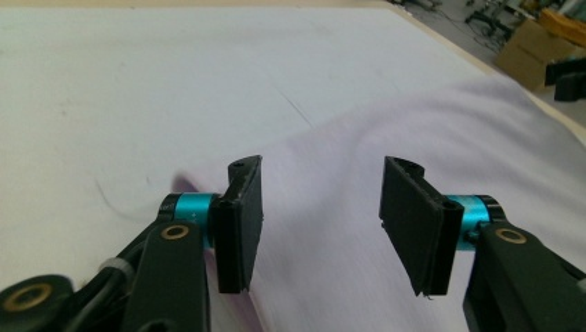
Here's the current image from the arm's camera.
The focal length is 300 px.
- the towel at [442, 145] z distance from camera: 0.26 m
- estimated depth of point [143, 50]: 0.24 m
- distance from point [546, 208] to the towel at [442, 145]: 0.09 m
